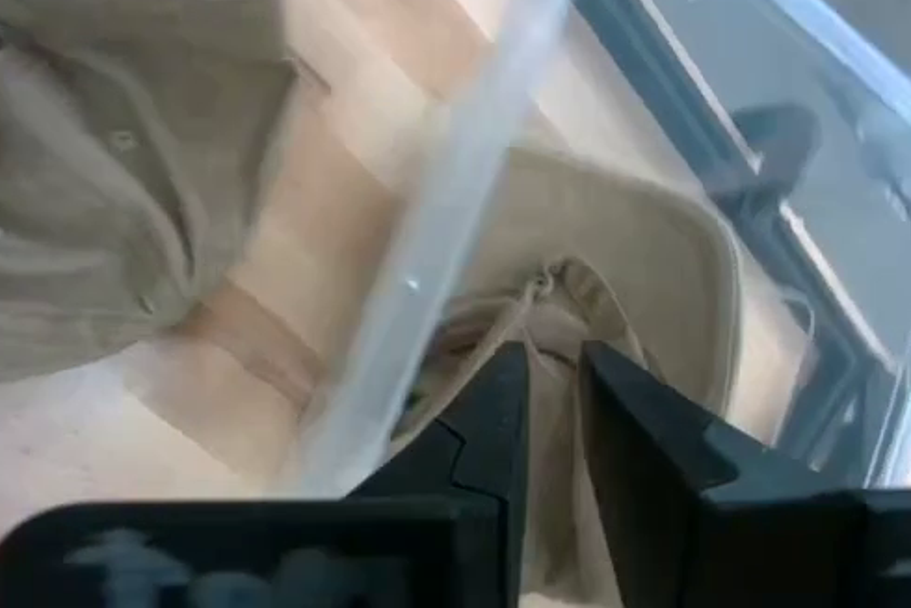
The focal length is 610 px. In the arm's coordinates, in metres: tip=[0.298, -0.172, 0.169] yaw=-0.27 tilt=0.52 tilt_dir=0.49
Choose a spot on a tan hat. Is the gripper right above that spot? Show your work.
Tan hat: pixel (106, 79)
Going straight down, the gripper lands at: (380, 309)
Gap right in the image ≈ -0.106 m
Gap up in the image ≈ 0.091 m
Image right, in the arm's axes = (cos(yaw), sin(yaw)) = (cos(-0.27), sin(-0.27)) = (0.964, -0.267)
Image up, in the arm's axes = (-sin(yaw), cos(yaw)) = (0.267, 0.964)
Move = gap right × image right + gap up × image up = -0.106 × (0.964, -0.267) + 0.091 × (0.267, 0.964) = (-0.078, 0.116) m
Goal = tip + move = (0.298, -0.172) + (-0.078, 0.116) = (0.220, -0.056) m
Length of the move = √((-0.078)² + 0.116²) = 0.140 m
Lined up (within 0.02 m)? 0.140 ≥ 0.02, so no
